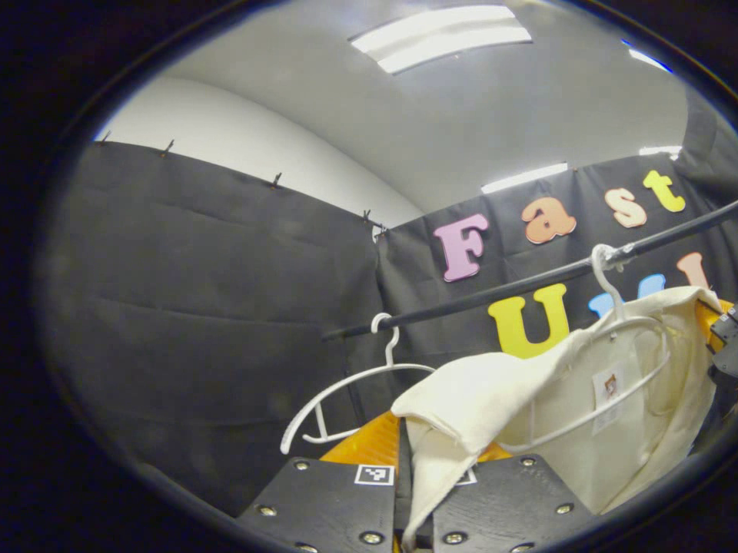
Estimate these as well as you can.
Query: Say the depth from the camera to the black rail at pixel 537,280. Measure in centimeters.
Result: about 24.3 cm
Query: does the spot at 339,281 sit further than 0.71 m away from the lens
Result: yes
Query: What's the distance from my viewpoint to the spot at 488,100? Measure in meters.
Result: about 1.351 m
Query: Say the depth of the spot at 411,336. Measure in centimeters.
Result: about 113.5 cm
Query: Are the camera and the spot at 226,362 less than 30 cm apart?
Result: no
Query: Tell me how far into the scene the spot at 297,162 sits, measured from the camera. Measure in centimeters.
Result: about 162.3 cm
